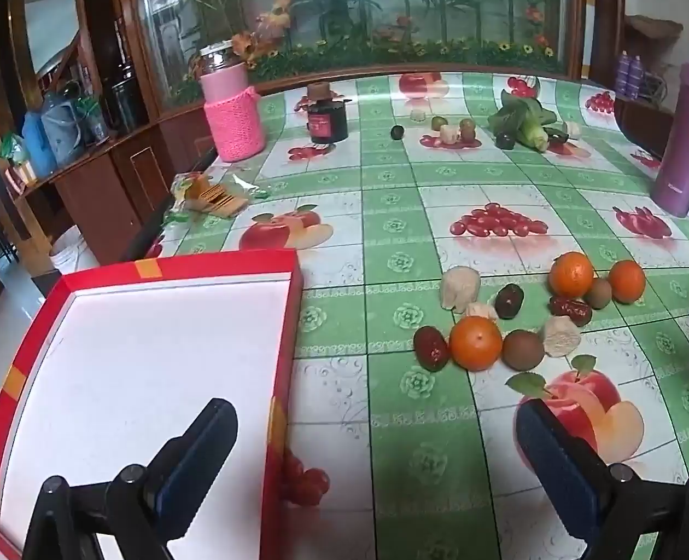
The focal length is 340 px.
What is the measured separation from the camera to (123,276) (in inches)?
10.06

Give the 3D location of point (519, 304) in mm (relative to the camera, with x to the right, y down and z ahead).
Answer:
(113, 15, 199)

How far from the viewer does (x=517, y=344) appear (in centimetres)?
16.8

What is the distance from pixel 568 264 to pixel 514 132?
0.970 ft

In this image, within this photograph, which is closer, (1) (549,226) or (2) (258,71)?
(1) (549,226)

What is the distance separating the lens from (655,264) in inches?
8.59

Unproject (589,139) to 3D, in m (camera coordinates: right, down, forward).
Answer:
(0.423, -0.261, 0.442)

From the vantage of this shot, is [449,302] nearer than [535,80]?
Yes

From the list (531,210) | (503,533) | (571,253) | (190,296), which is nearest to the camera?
(503,533)

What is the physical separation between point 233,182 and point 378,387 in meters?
0.318

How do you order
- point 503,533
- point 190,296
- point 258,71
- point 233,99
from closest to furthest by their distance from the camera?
point 503,533
point 190,296
point 233,99
point 258,71

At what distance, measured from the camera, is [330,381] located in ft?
0.625

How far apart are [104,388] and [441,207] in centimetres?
32.5

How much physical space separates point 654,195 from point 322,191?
0.433 m

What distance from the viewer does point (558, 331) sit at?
173 millimetres

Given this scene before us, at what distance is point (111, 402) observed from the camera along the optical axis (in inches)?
7.22

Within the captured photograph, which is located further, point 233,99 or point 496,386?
point 233,99

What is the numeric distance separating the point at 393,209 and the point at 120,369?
0.272 meters

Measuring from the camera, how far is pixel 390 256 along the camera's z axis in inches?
10.37

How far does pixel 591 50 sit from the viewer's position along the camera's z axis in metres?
1.006

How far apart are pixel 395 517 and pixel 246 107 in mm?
493

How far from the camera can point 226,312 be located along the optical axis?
9.23 inches

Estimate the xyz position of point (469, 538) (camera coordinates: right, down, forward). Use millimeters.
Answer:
(55, 119, 114)
